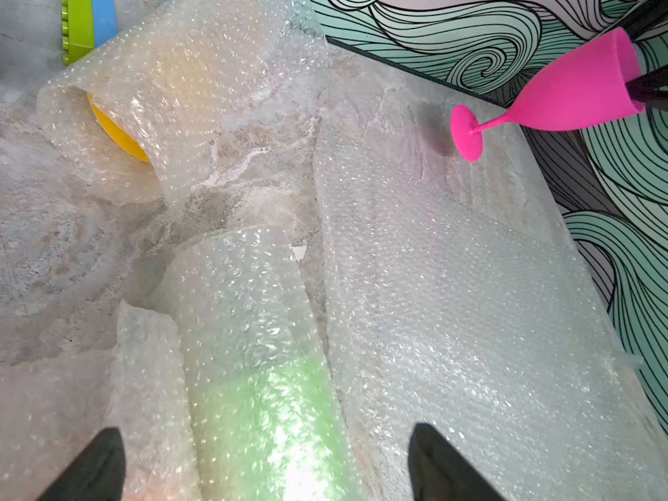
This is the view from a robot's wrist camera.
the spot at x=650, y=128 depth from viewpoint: 67.7 centimeters
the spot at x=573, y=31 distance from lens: 68.5 centimeters
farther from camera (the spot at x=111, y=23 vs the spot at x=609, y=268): The spot at x=609, y=268
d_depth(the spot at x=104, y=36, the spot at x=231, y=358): 6.7 centimeters
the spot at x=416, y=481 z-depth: 9.9 centimeters
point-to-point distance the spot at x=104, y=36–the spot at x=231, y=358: 27.1 centimeters
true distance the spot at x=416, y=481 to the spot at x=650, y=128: 78.4 centimeters
